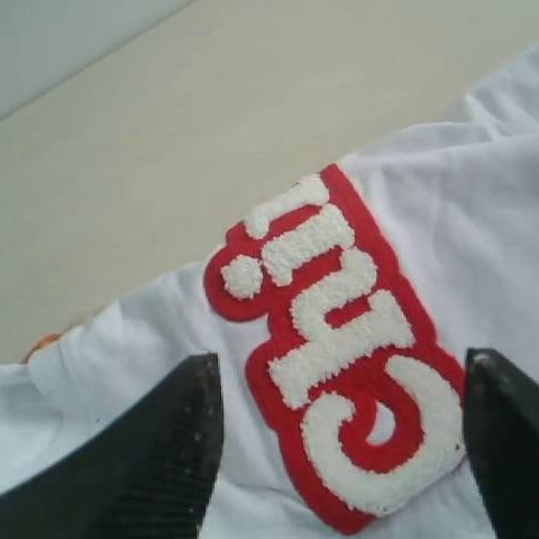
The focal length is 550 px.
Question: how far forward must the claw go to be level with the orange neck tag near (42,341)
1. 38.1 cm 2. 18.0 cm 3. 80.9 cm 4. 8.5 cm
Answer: 2

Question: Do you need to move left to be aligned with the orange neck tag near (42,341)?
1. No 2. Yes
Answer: 2

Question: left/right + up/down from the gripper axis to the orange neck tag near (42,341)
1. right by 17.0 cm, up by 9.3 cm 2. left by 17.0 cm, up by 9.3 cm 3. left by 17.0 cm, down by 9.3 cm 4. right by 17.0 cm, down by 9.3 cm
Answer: 3

